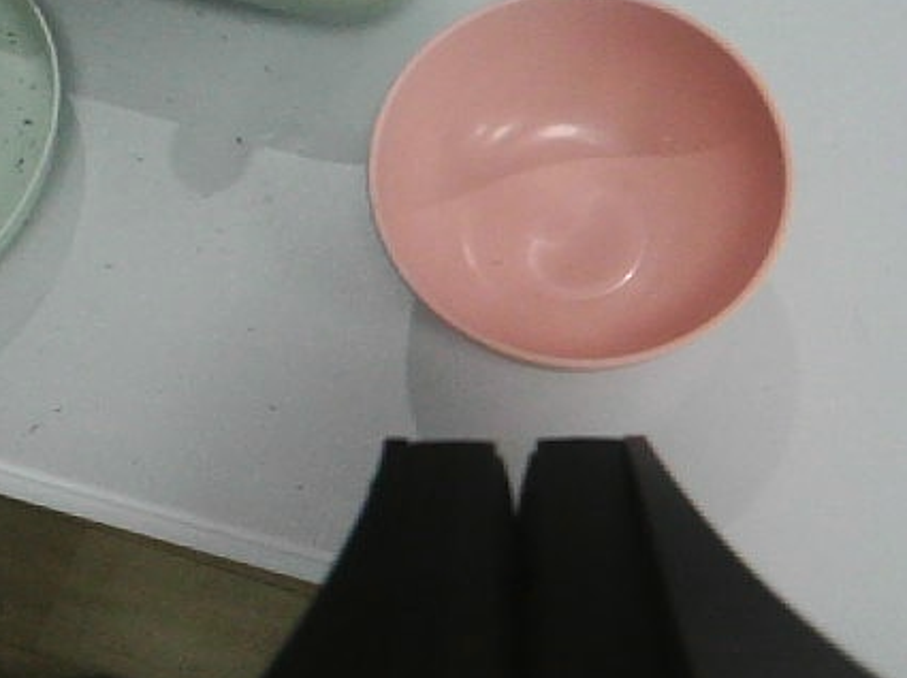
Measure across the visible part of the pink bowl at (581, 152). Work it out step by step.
Real size ~ 13.4 cm
Edge pixels: (370, 179), (788, 179)
Size in pixels = 788 - 370 = 418 px
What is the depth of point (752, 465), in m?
0.358
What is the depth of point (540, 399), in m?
0.370
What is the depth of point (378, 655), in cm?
7.7
